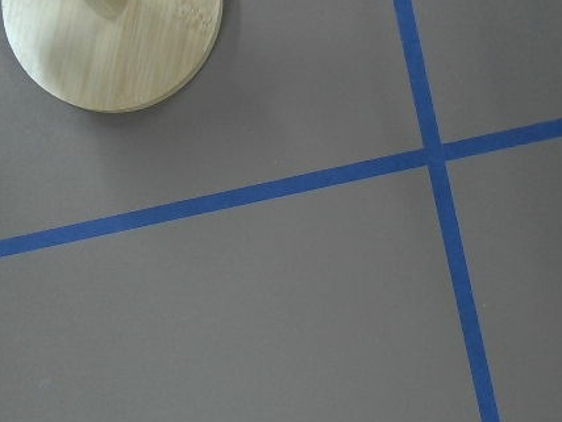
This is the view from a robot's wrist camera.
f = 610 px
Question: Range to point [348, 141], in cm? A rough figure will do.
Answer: 35cm

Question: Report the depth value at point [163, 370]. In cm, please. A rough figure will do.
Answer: 35cm

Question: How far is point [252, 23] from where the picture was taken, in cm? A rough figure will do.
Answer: 36cm

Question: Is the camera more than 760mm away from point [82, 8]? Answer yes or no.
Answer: no

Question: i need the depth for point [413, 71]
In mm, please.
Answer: 349mm

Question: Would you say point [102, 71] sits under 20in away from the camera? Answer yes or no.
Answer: yes

